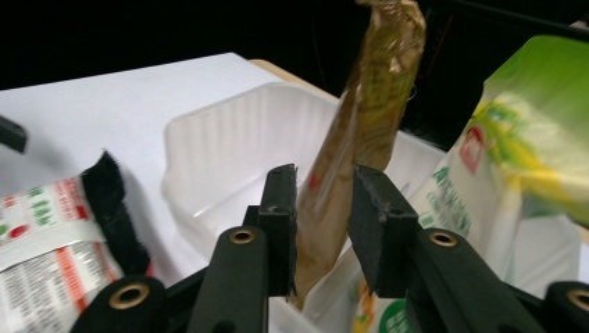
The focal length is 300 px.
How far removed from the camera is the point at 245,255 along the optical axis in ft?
0.200

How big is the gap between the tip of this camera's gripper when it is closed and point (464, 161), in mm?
84

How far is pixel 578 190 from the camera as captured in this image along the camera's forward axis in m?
0.081

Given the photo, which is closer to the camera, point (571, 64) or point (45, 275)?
point (571, 64)

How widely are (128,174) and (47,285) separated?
0.136 meters

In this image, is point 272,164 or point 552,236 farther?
point 272,164

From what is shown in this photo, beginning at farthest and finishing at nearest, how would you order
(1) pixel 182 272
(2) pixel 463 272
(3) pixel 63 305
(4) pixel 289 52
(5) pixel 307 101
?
1. (4) pixel 289 52
2. (5) pixel 307 101
3. (1) pixel 182 272
4. (3) pixel 63 305
5. (2) pixel 463 272

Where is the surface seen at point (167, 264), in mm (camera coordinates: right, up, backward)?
(-93, -72, -221)

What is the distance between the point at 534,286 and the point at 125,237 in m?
0.252

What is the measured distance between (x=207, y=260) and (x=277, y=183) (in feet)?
0.536

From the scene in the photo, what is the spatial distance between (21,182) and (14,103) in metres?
0.154

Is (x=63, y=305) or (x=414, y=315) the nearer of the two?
(x=414, y=315)

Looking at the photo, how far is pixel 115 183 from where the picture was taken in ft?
0.781

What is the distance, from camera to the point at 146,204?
262 mm

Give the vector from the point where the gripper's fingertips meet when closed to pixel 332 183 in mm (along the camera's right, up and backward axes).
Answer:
(6, 0, -5)

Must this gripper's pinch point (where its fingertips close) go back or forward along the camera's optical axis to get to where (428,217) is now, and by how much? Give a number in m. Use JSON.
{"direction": "forward", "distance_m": 0.052}

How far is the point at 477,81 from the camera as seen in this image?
4.333ft

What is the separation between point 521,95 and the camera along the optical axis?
0.159 m

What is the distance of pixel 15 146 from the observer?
23.5 cm

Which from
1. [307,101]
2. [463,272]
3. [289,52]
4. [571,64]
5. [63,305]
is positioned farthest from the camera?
[289,52]

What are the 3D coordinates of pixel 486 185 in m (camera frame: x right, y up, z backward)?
(0.072, -0.007, -0.112)

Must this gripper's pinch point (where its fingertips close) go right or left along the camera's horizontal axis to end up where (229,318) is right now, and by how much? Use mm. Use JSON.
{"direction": "left", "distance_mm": 19}

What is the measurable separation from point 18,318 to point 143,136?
0.707 feet

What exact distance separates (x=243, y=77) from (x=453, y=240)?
1.516 ft

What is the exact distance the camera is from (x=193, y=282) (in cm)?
6.1

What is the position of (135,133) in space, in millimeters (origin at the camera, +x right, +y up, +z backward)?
(-178, 36, -337)

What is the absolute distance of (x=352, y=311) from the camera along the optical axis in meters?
0.198
